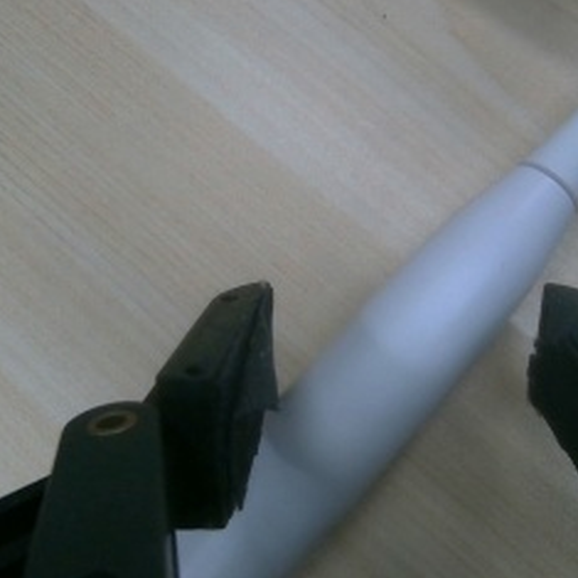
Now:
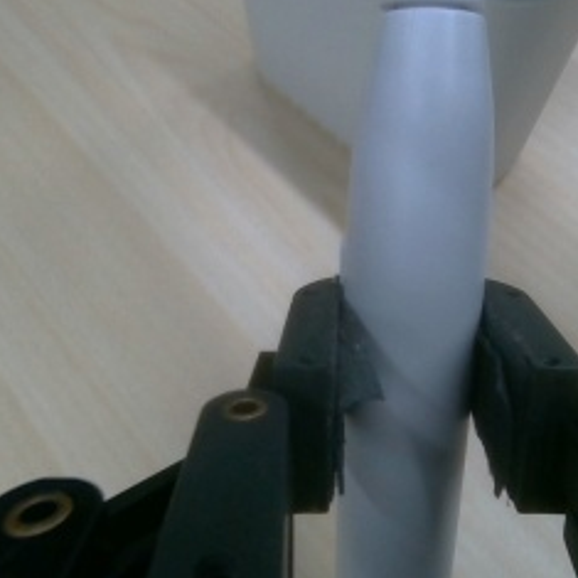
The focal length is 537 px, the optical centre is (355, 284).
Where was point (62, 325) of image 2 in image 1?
[17, 227]
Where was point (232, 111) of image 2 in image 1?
out of view
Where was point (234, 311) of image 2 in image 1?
[279, 152]
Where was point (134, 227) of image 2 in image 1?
[82, 42]
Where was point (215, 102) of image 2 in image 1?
out of view
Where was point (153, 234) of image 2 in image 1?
[116, 48]
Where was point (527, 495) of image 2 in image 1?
on the gripper
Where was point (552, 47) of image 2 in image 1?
out of view
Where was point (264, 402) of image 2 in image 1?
on the gripper
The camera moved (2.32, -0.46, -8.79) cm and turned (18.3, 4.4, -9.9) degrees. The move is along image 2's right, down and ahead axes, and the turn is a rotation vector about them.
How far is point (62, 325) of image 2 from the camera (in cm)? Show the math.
Same point in image 1: (17, 227)
Lens distortion: small
With the camera's turn undone = (17, 227) rotated by (-18.3, -4.4, 9.9) degrees = (-43, 336)
Disparity in x = -43 - 62 = -105 px
Pixels from centre = -43 - 355 = -398 px
Depth = (focal length * move right - pixels from centre * move ahead) / disparity = (537 * 2.32 - (-398) * (-8.79)) / (-105) = (1245.84 - 3498.42) / (-105) = -2252.58 / (-105) = 21.5 cm
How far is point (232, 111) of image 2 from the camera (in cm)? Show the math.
Same point in image 1: out of view, so can't triangulate
Depth by eye ≈ 27.1 cm
